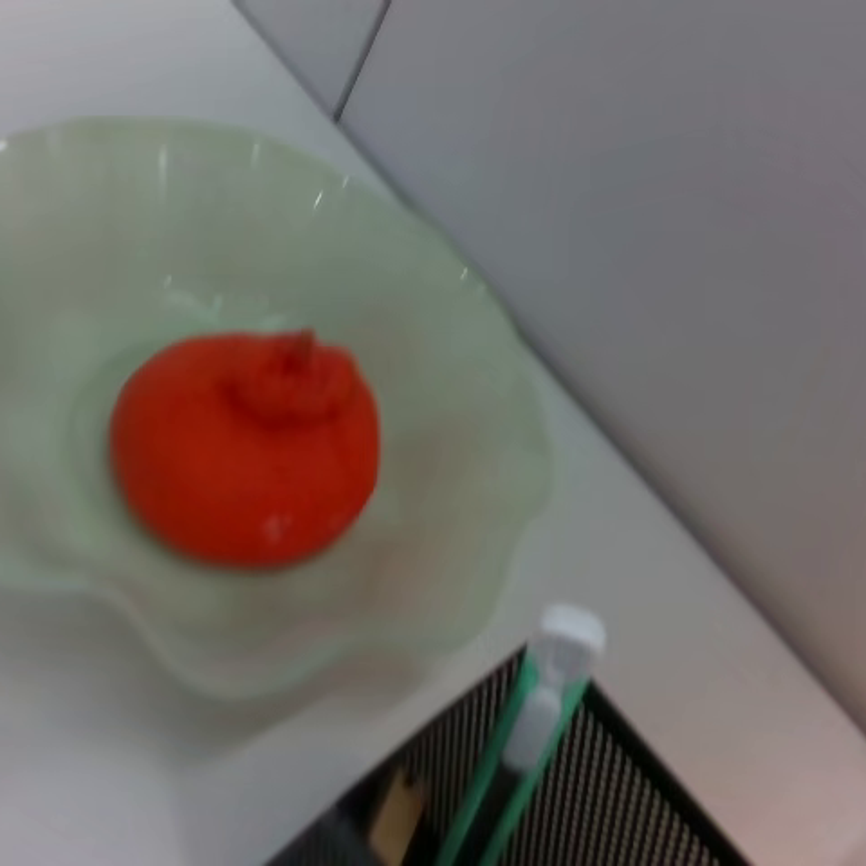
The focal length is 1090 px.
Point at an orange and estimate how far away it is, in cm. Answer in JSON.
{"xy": [246, 446], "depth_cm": 33.6}
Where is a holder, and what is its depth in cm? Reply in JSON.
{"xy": [612, 794], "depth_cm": 27.1}
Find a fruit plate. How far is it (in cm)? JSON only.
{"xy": [0, 201], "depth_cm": 36.0}
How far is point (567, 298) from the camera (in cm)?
45.9
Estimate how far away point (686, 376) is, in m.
0.431
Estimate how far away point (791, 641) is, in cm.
44.0
